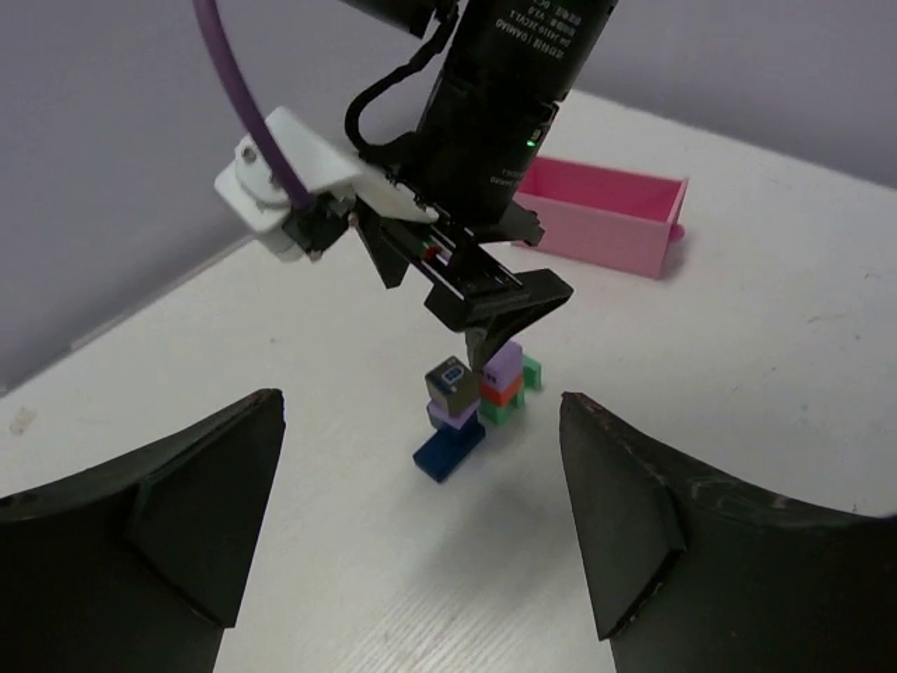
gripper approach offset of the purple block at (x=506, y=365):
16.7cm
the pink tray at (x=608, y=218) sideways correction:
Right by 16.9cm
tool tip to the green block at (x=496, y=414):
32.2cm
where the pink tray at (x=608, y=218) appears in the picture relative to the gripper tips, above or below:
Above
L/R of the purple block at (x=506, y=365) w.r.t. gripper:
Right
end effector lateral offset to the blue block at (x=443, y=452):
Right by 0.9cm
